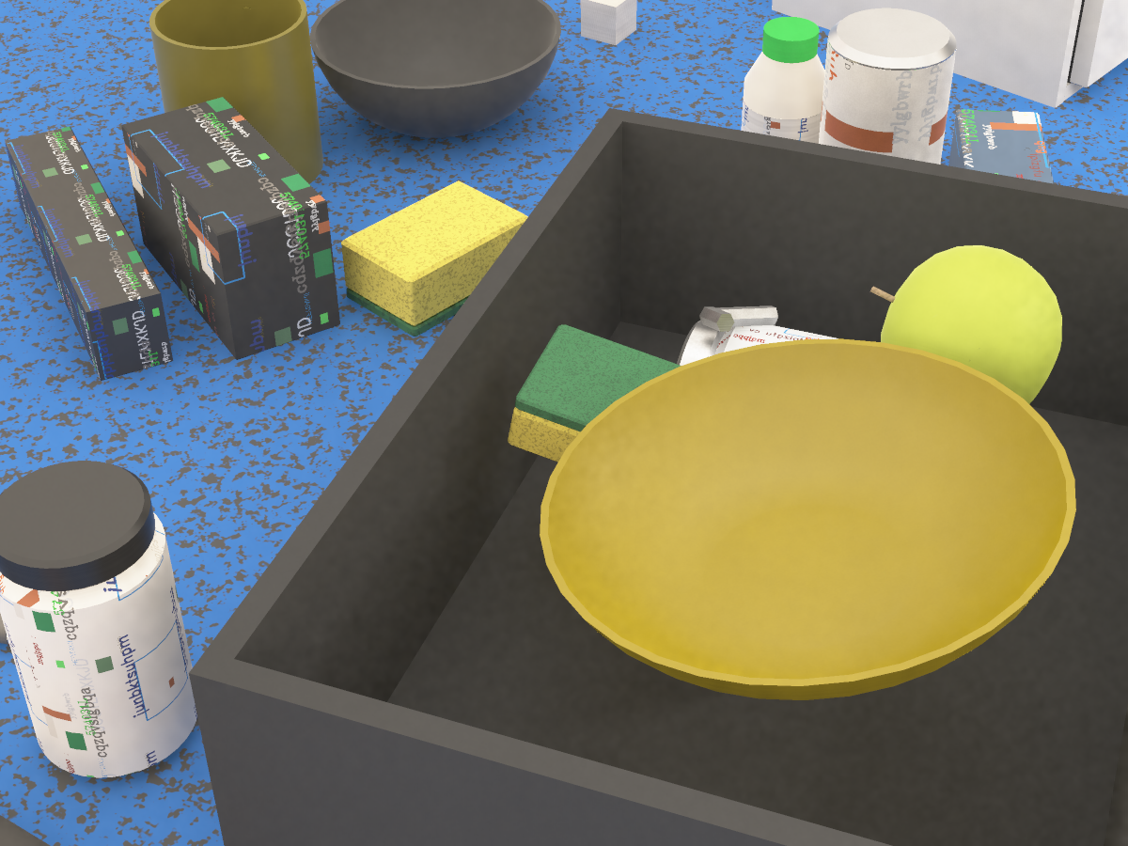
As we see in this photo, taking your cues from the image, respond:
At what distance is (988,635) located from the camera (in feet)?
1.841

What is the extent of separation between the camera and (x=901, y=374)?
0.683m

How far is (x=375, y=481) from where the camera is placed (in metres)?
0.647

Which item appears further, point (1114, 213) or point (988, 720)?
point (1114, 213)

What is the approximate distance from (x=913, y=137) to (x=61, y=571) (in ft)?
1.666

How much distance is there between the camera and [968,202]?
0.802m

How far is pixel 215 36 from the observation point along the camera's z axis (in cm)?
104.0

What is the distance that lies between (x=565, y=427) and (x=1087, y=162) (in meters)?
0.486

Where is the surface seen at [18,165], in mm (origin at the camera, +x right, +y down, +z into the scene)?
(-301, -142, 969)

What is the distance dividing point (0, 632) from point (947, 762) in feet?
1.275

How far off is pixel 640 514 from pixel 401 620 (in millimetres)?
109

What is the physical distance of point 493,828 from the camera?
1.809ft

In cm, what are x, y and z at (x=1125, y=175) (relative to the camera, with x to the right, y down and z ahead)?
(33.0, -14.6, 103.3)

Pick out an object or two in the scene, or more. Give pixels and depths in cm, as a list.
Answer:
- hex key [738, 317]: 78.1 cm
- sponge [428, 256]: 90.5 cm

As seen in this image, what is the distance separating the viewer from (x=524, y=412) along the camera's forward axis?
27.89 inches

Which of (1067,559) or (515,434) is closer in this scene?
(515,434)

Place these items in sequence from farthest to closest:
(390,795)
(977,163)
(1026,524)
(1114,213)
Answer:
(977,163)
(1114,213)
(1026,524)
(390,795)

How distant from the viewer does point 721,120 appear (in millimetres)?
1090
